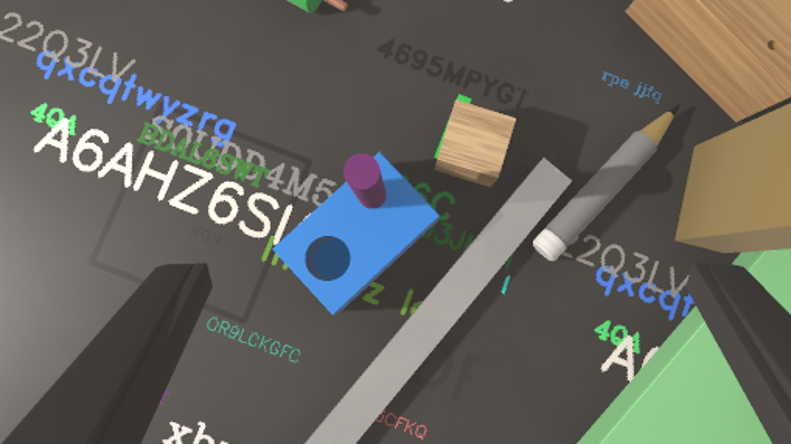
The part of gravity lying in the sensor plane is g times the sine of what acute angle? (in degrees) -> 5°
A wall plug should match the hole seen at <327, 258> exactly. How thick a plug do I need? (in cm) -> 2.0 centimeters
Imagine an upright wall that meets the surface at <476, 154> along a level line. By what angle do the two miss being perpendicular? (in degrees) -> 0°
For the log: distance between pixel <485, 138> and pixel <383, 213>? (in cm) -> 6.0 centimeters
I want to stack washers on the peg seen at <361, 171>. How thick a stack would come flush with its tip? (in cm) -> 6.5 centimeters
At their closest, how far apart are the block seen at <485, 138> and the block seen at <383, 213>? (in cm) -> 1.7 centimeters
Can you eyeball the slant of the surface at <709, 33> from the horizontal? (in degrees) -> 90°
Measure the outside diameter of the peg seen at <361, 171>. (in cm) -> 1.3 centimeters
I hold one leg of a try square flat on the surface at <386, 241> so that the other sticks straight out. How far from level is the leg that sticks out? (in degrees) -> 90°
